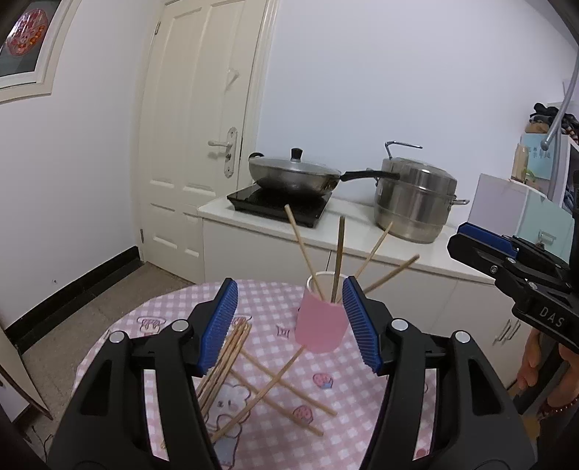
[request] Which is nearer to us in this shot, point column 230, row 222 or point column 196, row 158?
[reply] Weighing point column 230, row 222 against point column 196, row 158 for camera distance, the nearer is point column 230, row 222.
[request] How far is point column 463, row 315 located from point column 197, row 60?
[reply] The distance of point column 463, row 315 from point column 197, row 60 is about 1612 millimeters.
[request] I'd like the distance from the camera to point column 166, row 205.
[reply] The range from the camera to point column 166, row 205 is 1287 millimeters.
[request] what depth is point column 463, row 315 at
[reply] From the viewpoint of this photo, point column 463, row 315 is 513 millimeters away.
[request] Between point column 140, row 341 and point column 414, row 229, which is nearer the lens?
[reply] Between point column 140, row 341 and point column 414, row 229, the nearer to the camera turns out to be point column 140, row 341.
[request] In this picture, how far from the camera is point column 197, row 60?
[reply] Point column 197, row 60 has a depth from the camera of 885 millimeters.
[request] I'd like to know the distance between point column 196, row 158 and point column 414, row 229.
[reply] Measured point to point, point column 196, row 158 and point column 414, row 229 are 1084 millimeters apart.
